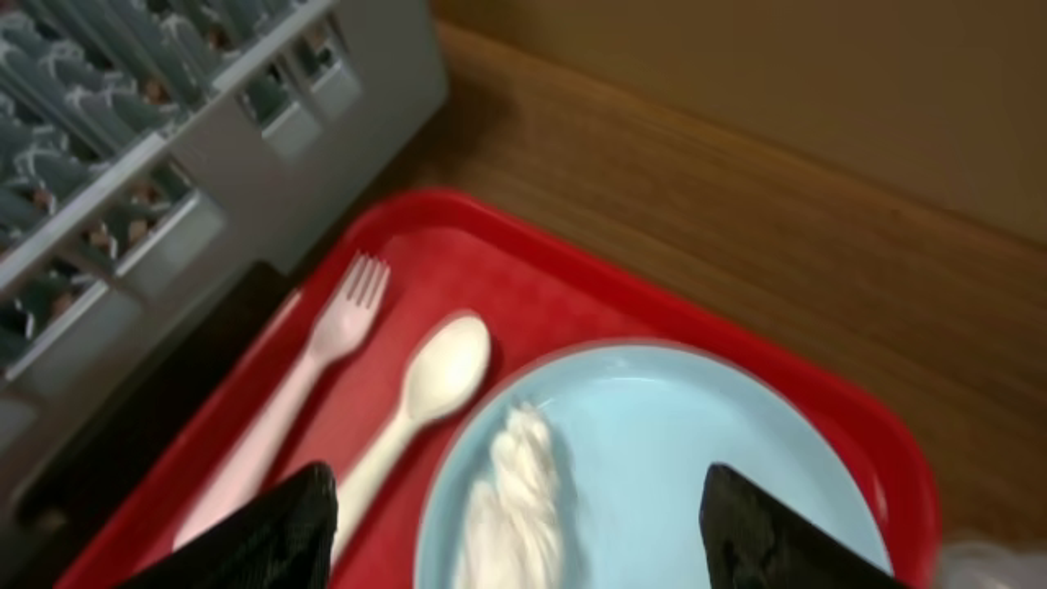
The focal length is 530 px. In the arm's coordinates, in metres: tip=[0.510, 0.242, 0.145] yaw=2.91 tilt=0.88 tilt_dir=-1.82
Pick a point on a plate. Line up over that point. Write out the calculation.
Plate: at (656, 411)
Where the gripper would land: (513, 520)
Error right in the image ≈ 0.066 m
Error up in the image ≈ 0.047 m
Image right, in the arm's axes = (cos(yaw), sin(yaw)) = (cos(2.91), sin(2.91)) = (-0.973, 0.230)
Image up, in the arm's axes = (-sin(yaw), cos(yaw)) = (-0.230, -0.973)
Move = error right · image right + error up · image up = 0.066 · (-0.973, 0.230) + 0.047 · (-0.230, -0.973) = (-0.075, -0.031) m
Goal = tip + move = (0.510, 0.242) + (-0.075, -0.031) = (0.435, 0.211) m
Distance to move = √((-0.075)² + (-0.031)²) = 0.081 m
Lined up before the move (within 0.02 m)? 0.081 ≥ 0.02, so no
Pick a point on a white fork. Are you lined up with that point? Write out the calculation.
White fork: at (339, 329)
Where the gripper would land: (513, 520)
Error right in the image ≈ -0.087 m
Error up in the image ≈ 0.087 m
Image right, in the arm's axes = (cos(yaw), sin(yaw)) = (cos(2.91), sin(2.91)) = (-0.973, 0.230)
Image up, in the arm's axes = (-sin(yaw), cos(yaw)) = (-0.230, -0.973)
Move = error right · image right + error up · image up = -0.087 · (-0.973, 0.230) + 0.087 · (-0.230, -0.973) = (0.065, -0.105) m
Goal = tip + move = (0.510, 0.242) + (0.065, -0.105) = (0.575, 0.137) m
Distance to move = √(0.065² + (-0.105)²) = 0.123 m
Lined up (within 0.02 m)? 0.123 ≥ 0.02, so no
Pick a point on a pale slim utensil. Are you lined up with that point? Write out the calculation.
Pale slim utensil: at (452, 357)
Where the gripper would land: (513, 520)
Error right in the image ≈ -0.030 m
Error up in the image ≈ 0.072 m
Image right, in the arm's axes = (cos(yaw), sin(yaw)) = (cos(2.91), sin(2.91)) = (-0.973, 0.230)
Image up, in the arm's axes = (-sin(yaw), cos(yaw)) = (-0.230, -0.973)
Move = error right · image right + error up · image up = -0.030 · (-0.973, 0.230) + 0.072 · (-0.230, -0.973) = (0.013, -0.077) m
Goal = tip + move = (0.510, 0.242) + (0.013, -0.077) = (0.523, 0.165) m
Distance to move = √(0.013² + (-0.077)²) = 0.078 m
Lined up (within 0.02 m)? 0.078 ≥ 0.02, so no
